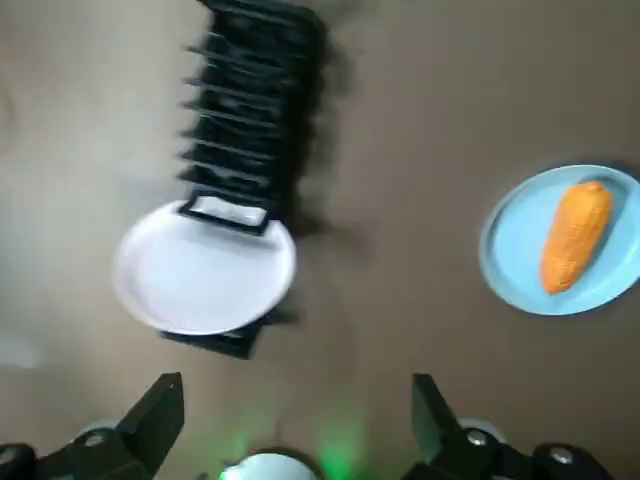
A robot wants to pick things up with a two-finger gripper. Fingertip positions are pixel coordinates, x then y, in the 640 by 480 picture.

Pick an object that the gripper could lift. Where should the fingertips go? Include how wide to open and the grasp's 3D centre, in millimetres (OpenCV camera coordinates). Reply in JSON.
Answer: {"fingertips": [[526, 239], [602, 247]], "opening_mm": 85, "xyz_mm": [279, 2, 442]}

